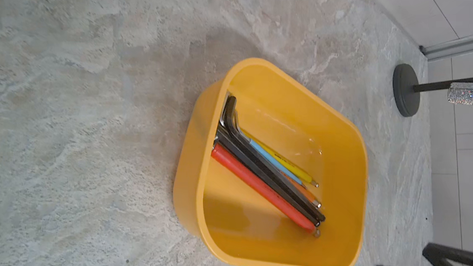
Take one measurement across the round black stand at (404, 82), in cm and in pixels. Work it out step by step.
Real size ~ 11.0 cm
Edge pixels: (402, 63), (409, 116)
Apparent size = sqrt((409 - 402)**2 + (116 - 63)**2) = 53 px
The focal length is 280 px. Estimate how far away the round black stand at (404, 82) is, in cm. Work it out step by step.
Distance from the camera = focal length * real size / apparent size = 280 * 11.0 / 53 = 58.1 cm
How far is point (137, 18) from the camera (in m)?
0.244
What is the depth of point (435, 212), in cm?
70.6
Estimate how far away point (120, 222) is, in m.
0.221
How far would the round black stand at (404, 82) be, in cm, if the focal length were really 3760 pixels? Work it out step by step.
Distance from the camera = focal length * real size / apparent size = 3760 * 11.0 / 53 = 780.4 cm
